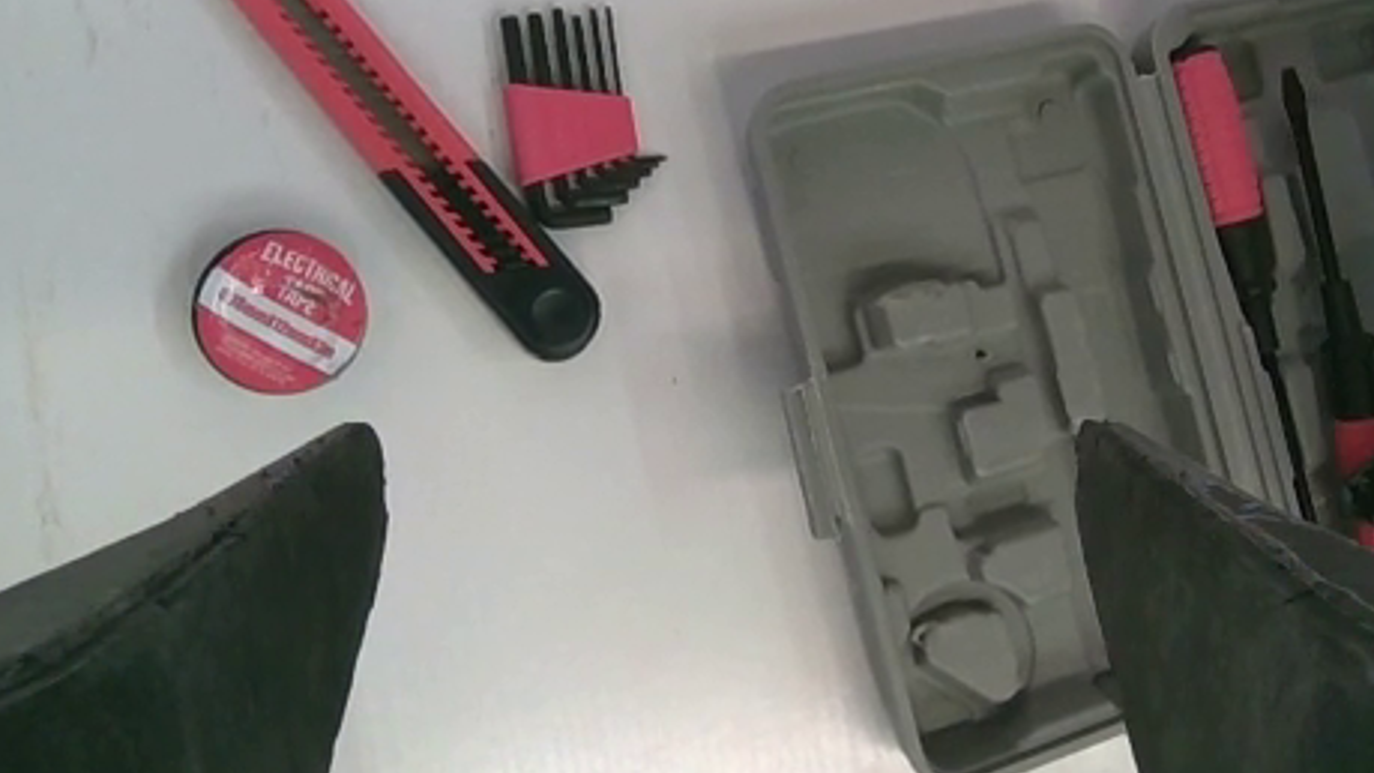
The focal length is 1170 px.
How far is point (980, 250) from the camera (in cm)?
34.8
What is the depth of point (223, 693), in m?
0.102
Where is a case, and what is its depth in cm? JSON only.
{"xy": [986, 223], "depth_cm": 35.0}
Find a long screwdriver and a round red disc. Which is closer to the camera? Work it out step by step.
Long screwdriver: at (1210, 109), depth ≈ 35.5 cm
Round red disc: at (279, 313), depth ≈ 29.9 cm
Compare the depths: 29.9 < 35.5
Closer to the camera: round red disc
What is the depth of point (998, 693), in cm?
33.3
